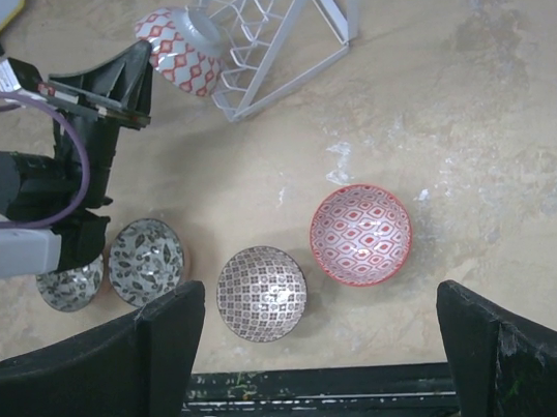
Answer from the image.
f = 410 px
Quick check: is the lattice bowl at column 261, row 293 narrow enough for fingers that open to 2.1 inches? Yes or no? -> no
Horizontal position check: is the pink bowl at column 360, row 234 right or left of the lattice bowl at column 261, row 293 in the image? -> right
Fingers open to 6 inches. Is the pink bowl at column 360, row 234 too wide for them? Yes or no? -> no
